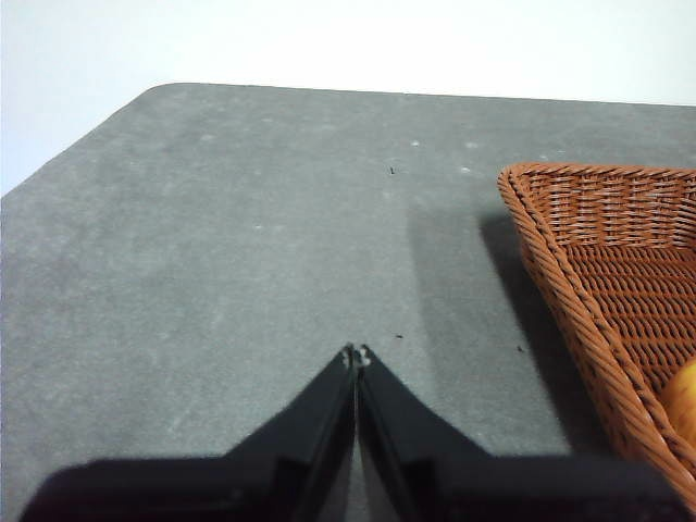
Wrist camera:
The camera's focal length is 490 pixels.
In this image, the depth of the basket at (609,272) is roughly 14 inches.
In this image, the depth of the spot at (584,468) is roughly 2 inches.
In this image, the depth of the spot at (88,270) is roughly 14 inches.
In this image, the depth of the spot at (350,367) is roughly 5 inches.
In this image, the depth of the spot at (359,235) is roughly 16 inches.
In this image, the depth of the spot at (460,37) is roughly 27 inches.
